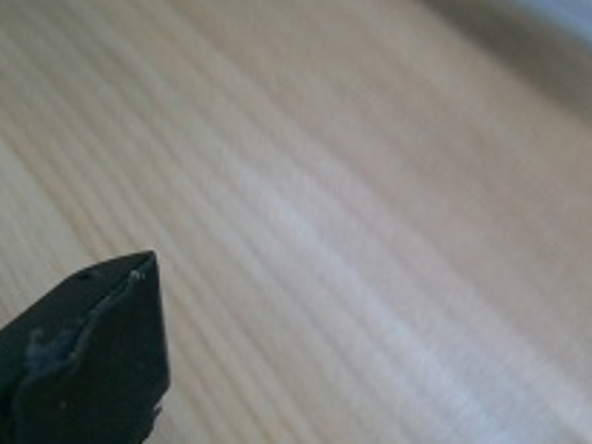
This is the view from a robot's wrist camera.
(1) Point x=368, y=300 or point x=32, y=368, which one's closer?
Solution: point x=32, y=368
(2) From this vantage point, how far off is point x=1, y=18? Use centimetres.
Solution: 26.2
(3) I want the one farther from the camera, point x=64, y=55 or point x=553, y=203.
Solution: point x=64, y=55
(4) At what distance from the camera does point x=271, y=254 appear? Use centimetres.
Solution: 18.4
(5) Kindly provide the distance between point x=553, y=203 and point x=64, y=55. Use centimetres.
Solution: 18.4
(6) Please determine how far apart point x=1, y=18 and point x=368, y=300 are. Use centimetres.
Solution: 19.0
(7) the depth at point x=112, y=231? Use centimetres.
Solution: 19.9
